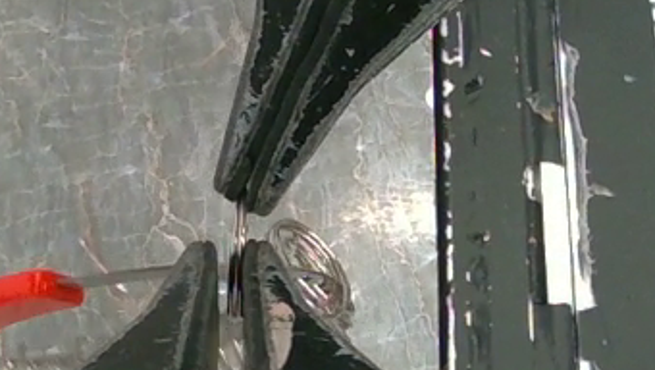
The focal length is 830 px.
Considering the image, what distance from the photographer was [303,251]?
399mm

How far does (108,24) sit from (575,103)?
9.45 inches

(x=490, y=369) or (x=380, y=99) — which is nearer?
(x=490, y=369)

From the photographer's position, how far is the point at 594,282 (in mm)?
412

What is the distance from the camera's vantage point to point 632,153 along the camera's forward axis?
1.417 ft

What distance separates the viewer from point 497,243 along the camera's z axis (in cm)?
41.3

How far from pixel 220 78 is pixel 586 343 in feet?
0.706

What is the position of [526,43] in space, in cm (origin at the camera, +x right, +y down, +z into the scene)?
(10.2, -7.4, 44.2)

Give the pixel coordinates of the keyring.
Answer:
[311, 264]

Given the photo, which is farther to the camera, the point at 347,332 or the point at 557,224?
the point at 557,224

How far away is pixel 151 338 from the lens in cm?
10.0

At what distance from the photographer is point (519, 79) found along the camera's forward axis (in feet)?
1.431

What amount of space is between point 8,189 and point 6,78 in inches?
2.27

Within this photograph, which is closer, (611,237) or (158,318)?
(158,318)

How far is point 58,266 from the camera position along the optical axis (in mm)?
381

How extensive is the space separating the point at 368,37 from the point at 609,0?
0.371 metres

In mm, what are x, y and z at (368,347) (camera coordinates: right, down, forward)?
(18, 75, 392)

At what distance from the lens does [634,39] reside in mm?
449
